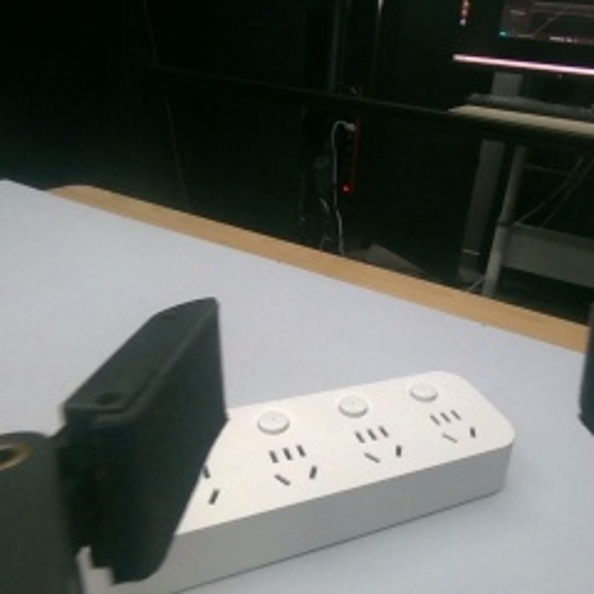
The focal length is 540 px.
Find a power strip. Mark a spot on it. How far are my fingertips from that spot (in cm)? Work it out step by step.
Where the fingertips would meet: at (388, 328), depth ~ 11.2 cm
Power strip: at (337, 464), depth ~ 23.8 cm
Ahead = object depth - fingertip depth = 23.8 - 11.2 = 12.6 cm
Right of the fingertips ~ -1.2 cm
Down from the fingertips ~ 6.8 cm
Straight-line distance = sqrt(ahead**2 + right**2 + down**2) = sqrt(12.6**2 + (-1.2)**2 + 6.8**2) = 14.4 cm
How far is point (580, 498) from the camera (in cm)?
27.6
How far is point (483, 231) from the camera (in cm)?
207.1
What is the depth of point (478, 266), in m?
2.123
